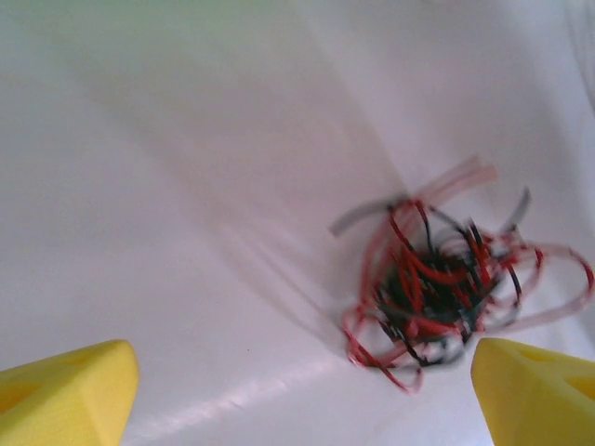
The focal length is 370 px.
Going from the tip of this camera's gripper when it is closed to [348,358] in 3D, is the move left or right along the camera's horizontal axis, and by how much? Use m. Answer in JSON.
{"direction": "right", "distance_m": 0.032}

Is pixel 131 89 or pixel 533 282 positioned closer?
pixel 131 89

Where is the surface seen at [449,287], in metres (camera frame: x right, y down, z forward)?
(0.102, 0.044, 0.246)

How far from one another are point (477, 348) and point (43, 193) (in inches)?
7.75

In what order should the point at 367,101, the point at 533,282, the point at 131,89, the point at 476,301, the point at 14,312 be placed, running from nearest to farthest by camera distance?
1. the point at 14,312
2. the point at 131,89
3. the point at 476,301
4. the point at 367,101
5. the point at 533,282

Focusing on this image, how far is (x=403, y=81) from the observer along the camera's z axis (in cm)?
27.6

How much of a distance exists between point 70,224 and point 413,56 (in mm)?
261

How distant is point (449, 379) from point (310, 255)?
0.152m

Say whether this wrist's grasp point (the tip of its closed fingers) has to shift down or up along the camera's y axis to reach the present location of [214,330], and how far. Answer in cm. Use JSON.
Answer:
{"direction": "down", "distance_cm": 2.6}

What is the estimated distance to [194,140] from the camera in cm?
21.0

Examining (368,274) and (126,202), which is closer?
(126,202)

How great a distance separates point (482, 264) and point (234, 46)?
0.725ft

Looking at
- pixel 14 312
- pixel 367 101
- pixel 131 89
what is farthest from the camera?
pixel 367 101

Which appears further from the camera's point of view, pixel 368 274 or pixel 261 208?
pixel 368 274

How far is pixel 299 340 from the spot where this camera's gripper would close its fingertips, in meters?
0.140

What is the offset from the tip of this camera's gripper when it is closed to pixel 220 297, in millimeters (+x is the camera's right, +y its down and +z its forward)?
(-46, 8, 117)

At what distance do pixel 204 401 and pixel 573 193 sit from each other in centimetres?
37.8

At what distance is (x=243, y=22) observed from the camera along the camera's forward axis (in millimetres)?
226

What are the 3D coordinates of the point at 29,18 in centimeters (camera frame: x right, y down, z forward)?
(-13.4, -10.2, 18.0)

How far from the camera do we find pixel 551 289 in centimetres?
33.2

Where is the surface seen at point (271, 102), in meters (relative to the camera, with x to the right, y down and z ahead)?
(-0.017, -0.076, 0.230)

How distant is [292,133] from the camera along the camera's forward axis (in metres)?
0.235

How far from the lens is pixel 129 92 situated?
7.76 inches

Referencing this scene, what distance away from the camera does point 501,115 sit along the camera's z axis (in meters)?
0.319

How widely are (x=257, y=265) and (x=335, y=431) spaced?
12.1cm

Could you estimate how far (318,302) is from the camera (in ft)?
0.771

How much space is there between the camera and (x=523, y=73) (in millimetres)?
336
